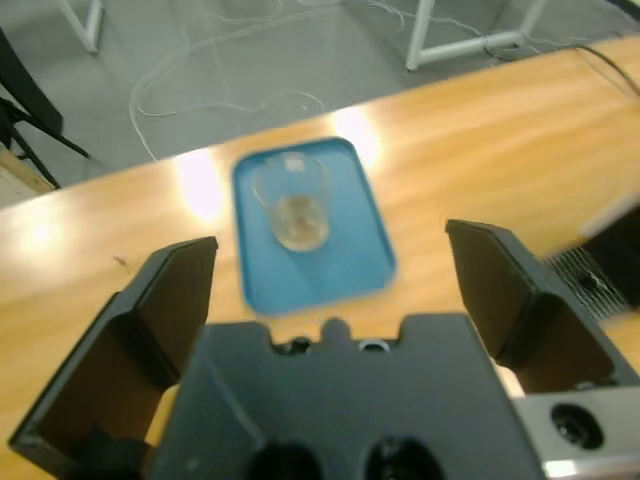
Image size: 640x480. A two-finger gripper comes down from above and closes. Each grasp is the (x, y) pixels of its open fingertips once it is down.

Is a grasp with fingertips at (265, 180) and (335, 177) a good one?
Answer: No

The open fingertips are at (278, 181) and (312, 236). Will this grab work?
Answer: No

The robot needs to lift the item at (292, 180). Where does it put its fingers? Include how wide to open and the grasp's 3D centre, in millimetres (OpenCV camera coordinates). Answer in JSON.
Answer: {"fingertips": [[256, 208], [332, 199]], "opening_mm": 90, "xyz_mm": [-37, -65, 350]}

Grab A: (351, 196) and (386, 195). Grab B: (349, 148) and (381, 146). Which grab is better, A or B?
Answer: A

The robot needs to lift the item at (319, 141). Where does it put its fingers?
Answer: [[360, 203], [381, 198]]

